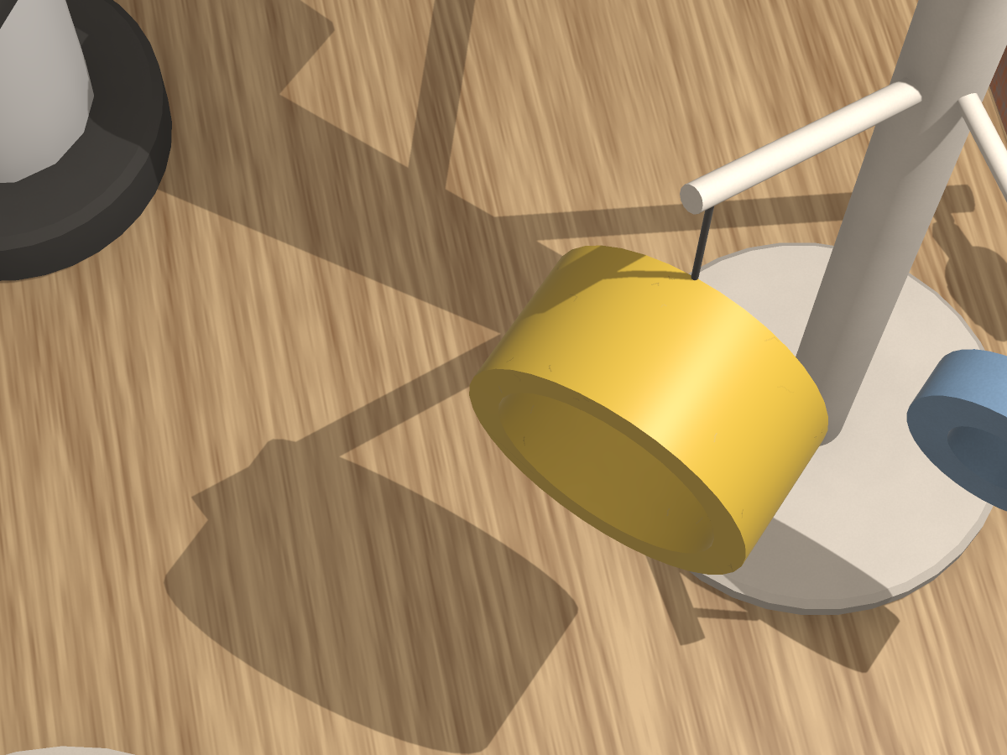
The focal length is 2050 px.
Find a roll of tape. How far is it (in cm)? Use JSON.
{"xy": [660, 395], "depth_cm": 57.0}
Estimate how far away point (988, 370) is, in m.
0.62
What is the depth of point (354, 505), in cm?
81.8
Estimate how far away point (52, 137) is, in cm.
82.3
